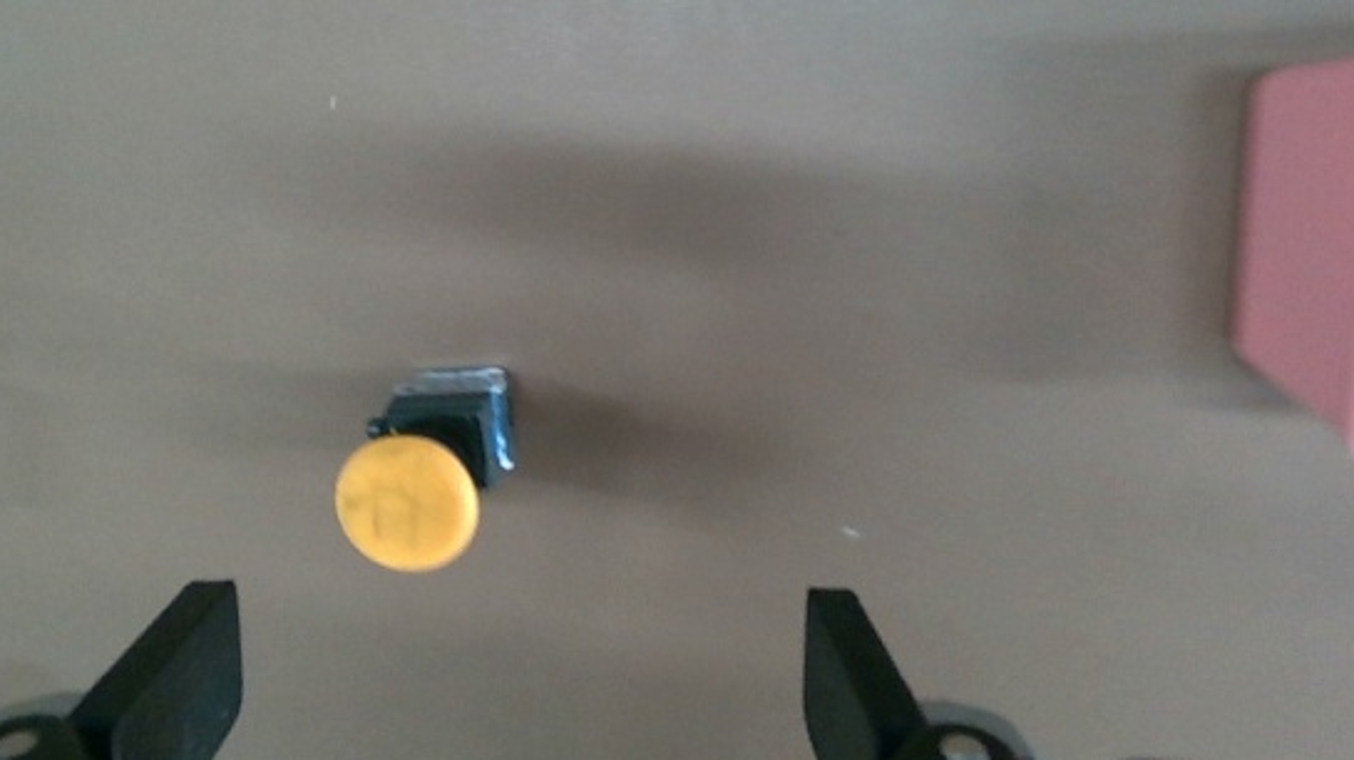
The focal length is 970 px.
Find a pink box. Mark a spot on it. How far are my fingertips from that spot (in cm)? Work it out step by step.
Where the fingertips would meet: pixel (531, 612), depth ≈ 16.4 cm
Pink box: pixel (1315, 249), depth ≈ 26.4 cm
Ahead = object depth − fingertip depth = 26.4 − 16.4 = 10.0 cm
Right of the fingertips ≈ 21.0 cm
Down from the fingertips ≈ -6.3 cm
Straight-line distance = √(ahead² + right² + down²) = √(10.0² + 21.0² + (-6.3)²) = 24.1 cm
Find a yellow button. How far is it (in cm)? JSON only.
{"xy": [411, 495], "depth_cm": 25.8}
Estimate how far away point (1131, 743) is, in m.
0.343
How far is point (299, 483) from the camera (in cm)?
34.6
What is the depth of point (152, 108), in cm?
32.2
